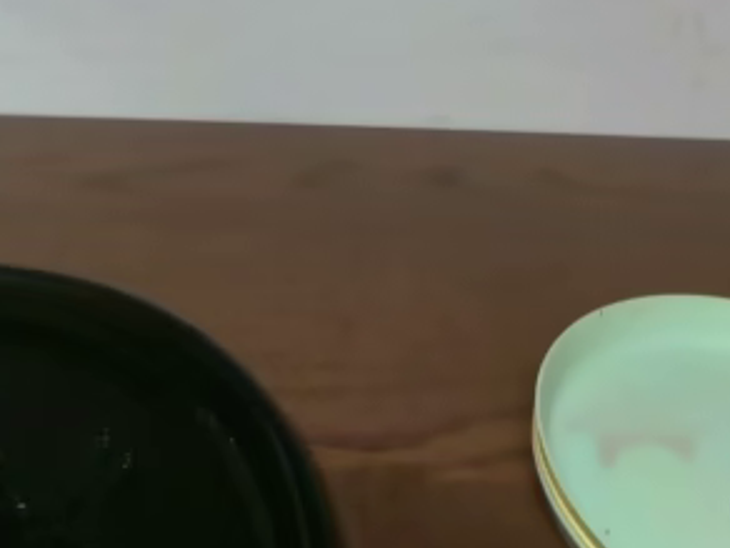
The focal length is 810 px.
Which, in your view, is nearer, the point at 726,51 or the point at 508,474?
the point at 508,474

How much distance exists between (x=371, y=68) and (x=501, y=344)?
0.261m

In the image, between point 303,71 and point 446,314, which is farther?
point 303,71

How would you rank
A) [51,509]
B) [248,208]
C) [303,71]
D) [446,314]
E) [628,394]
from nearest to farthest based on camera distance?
1. [51,509]
2. [628,394]
3. [446,314]
4. [248,208]
5. [303,71]

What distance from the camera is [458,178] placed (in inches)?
21.07

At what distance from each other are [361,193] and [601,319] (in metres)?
0.199

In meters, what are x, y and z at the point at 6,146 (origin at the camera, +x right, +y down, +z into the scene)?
(-0.243, -0.086, 0.532)

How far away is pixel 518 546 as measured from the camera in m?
0.295

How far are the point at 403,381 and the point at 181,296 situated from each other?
0.400 ft

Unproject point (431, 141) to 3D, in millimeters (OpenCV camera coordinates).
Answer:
(47, -95, 579)

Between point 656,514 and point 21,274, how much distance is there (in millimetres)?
294

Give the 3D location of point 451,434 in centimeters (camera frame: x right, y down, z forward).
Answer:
(3.5, 6.5, 33.9)

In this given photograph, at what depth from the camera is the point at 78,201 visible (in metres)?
0.477

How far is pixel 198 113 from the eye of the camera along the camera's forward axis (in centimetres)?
58.3

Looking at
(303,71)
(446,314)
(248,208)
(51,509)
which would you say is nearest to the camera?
(51,509)

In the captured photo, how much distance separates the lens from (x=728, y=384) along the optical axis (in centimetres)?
35.9

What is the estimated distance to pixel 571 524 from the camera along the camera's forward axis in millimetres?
286

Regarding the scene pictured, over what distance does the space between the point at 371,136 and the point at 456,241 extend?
0.147 meters

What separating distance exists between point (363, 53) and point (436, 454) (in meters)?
0.328

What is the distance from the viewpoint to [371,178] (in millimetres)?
527

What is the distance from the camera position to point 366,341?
0.386m

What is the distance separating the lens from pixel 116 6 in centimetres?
53.7
